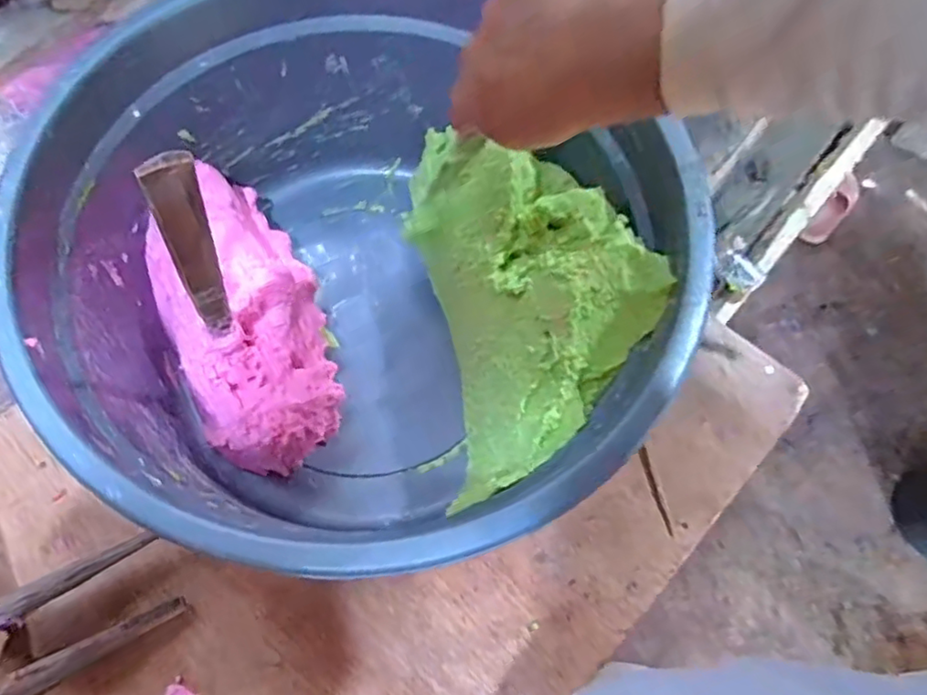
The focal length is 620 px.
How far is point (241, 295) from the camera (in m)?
0.43
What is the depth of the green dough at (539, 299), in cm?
44.5
